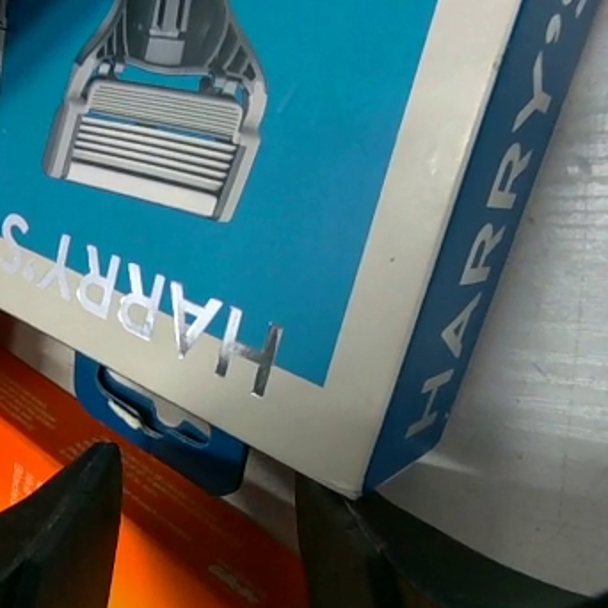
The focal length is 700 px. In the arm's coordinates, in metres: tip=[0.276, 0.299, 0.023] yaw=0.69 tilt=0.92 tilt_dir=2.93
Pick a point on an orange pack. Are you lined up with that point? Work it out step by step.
Orange pack: pixel (207, 591)
Where the gripper would land if lowered vertically: (196, 449)
Gap right in the image ≈ 0.010 m
Gap up in the image ≈ -0.026 m
Image right, in the arm's axes = (cos(yaw), sin(yaw)) = (cos(0.69), sin(0.69)) = (0.771, 0.637)
Image up, in the arm's axes = (-sin(yaw), cos(yaw)) = (-0.637, 0.771)
Move = gap right * image right + gap up * image up = 0.010 * (0.771, 0.637) + (-0.026) * (-0.637, 0.771) = (0.024, -0.014) m
Goal = tip + move = (0.276, 0.299) + (0.024, -0.014) = (0.300, 0.285) m
Length of the move = sqrt(0.024^2 + (-0.014)^2) = 0.028 m
Lined up (within 0.02 m)? 0.028 >= 0.02, so no
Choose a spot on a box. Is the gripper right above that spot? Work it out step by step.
Box: pixel (251, 168)
Where the gripper would land if lowered vertically: (196, 449)
Gap right in the image ≈ 0.024 m
Gap up in the image ≈ 0.056 m
Image right, in the arm's axes = (cos(yaw), sin(yaw)) = (cos(0.69), sin(0.69)) = (0.771, 0.637)
Image up, in the arm's axes = (-sin(yaw), cos(yaw)) = (-0.637, 0.771)
Move = gap right * image right + gap up * image up = 0.024 * (0.771, 0.637) + 0.056 * (-0.637, 0.771) = (-0.017, 0.058) m
Goal = tip + move = (0.276, 0.299) + (-0.017, 0.058) = (0.259, 0.357) m
Length of the move = sqrt((-0.017)^2 + 0.058^2) = 0.060 m
Lined up (within 0.02 m)? 0.060 >= 0.02, so no
